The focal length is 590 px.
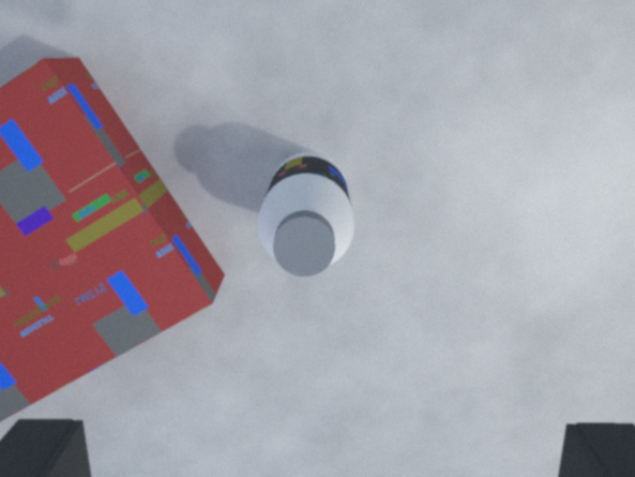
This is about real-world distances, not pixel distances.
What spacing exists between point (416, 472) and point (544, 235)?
0.210 metres

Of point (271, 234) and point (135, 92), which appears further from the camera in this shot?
point (135, 92)

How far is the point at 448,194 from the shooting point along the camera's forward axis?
40.2 cm

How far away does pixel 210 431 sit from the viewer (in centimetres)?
45.9

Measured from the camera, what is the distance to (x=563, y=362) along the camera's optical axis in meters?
0.439

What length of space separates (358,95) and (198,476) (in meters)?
0.318

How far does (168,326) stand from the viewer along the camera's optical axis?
374 mm

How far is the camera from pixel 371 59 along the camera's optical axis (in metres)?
0.377

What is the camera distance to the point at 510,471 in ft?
1.535

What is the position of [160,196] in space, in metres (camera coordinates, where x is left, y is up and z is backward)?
(0.101, 0.027, -0.381)

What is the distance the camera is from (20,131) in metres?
0.338

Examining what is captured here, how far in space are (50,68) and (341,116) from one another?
0.573ft

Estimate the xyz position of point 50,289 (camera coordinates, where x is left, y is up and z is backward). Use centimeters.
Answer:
(16.6, -3.2, -36.7)

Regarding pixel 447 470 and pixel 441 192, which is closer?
pixel 441 192

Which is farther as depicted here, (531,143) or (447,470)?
(447,470)

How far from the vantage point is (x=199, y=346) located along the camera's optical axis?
1.434 ft

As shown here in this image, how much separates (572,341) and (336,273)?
179 mm
